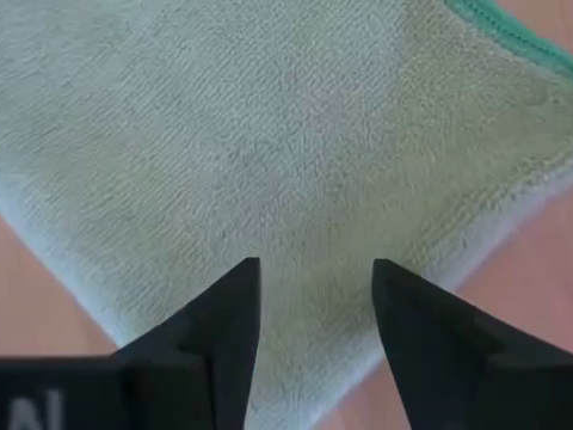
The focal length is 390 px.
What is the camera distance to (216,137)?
14.5 centimetres

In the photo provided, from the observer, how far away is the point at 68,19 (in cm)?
15.4

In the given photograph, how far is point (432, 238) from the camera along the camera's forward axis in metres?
0.133

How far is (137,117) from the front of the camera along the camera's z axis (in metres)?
0.150

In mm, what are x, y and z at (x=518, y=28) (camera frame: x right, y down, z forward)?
(80, -65, 132)

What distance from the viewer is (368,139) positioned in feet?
0.450

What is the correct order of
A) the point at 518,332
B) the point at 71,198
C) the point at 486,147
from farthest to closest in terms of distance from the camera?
the point at 71,198
the point at 486,147
the point at 518,332

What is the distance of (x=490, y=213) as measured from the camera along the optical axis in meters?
0.130

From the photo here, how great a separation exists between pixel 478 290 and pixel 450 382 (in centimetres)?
8.1

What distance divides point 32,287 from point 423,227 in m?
0.161

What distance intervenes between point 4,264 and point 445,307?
17.8 centimetres

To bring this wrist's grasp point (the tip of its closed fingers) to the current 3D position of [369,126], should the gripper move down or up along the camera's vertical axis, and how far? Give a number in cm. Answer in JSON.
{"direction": "up", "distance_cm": 5.0}

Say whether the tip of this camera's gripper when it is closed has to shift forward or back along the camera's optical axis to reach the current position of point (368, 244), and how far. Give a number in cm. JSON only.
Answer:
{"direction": "forward", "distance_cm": 2.8}

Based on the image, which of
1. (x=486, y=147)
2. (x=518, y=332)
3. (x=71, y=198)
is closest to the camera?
(x=518, y=332)

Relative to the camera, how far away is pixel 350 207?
0.454ft

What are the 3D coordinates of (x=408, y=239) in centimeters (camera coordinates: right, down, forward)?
(4.3, 0.9, 13.5)

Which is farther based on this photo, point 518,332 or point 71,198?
point 71,198

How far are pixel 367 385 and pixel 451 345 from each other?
0.088m

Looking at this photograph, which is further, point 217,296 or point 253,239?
point 253,239

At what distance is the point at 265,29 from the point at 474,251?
109 millimetres

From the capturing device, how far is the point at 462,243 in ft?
0.434

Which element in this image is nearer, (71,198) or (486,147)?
(486,147)

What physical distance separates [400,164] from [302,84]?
4.5 centimetres

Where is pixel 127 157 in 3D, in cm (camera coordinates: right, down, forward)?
(-6.2, -2.2, 15.0)

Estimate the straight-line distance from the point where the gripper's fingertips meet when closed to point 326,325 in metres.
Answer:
0.037

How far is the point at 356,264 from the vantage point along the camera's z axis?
0.138 m

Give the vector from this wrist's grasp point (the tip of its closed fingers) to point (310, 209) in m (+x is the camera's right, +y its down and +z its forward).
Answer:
(-0.002, -0.020, 0.031)
